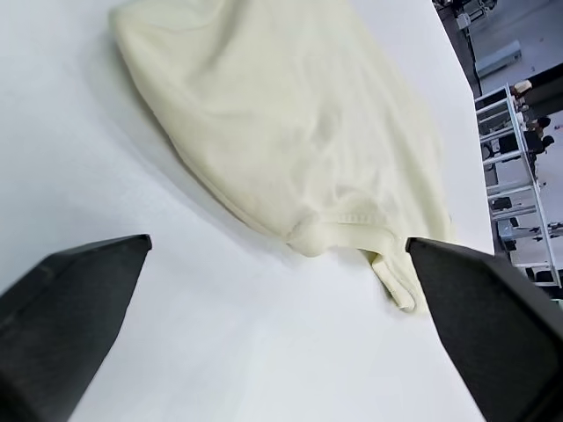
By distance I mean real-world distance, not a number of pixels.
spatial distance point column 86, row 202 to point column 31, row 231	2.0 centimetres
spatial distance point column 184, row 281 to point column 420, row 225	27.7 centimetres
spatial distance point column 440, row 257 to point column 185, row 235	10.5 centimetres
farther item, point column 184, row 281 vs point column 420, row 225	Point column 420, row 225
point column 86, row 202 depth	10.4 centimetres
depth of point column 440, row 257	8.2 centimetres
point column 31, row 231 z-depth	9.3 centimetres
